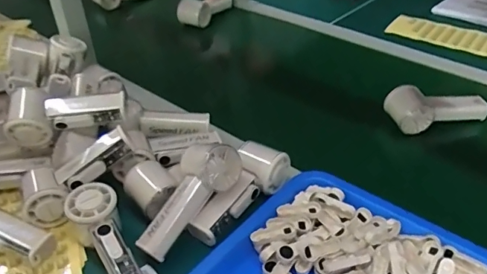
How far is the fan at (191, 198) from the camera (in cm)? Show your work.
Edges: (230, 145), (136, 246)
Physical span ~ 16.1 cm
Apparent span = sqrt((230 - 136)**2 + (246 - 145)**2) = 138 px
Focal length ~ 440 px
Depth = focal length * physical span / apparent span = 440 * 16.1 / 138 = 51.3 cm
